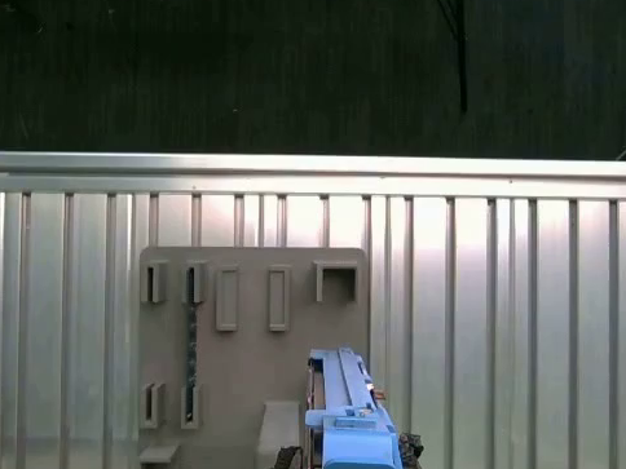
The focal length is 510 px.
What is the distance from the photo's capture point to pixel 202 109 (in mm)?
1292

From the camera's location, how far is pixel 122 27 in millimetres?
1301

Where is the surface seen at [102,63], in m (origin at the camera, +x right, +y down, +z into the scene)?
(-0.527, -0.427, 1.296)

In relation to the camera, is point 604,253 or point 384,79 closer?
point 604,253

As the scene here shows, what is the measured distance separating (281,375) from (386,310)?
4.47 inches

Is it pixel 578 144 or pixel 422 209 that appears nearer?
pixel 422 209

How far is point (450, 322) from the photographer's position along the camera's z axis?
18.80 inches

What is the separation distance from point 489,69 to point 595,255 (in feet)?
3.109

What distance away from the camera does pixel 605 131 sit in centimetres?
130.5

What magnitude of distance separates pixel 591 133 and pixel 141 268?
124.9 cm

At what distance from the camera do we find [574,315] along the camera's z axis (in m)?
0.481

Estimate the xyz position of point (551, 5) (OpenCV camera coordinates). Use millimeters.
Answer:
(612, -587, 1322)

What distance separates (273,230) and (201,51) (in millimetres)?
974

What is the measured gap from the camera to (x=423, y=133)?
1293 mm

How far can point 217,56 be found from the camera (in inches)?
51.17

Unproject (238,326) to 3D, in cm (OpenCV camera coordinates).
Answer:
(-6.7, 8.3, 45.8)

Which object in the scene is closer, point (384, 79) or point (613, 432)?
point (613, 432)

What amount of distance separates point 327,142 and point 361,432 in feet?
3.908

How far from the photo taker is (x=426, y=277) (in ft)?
1.572

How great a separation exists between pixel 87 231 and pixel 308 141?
87.2 centimetres

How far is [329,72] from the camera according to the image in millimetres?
1299
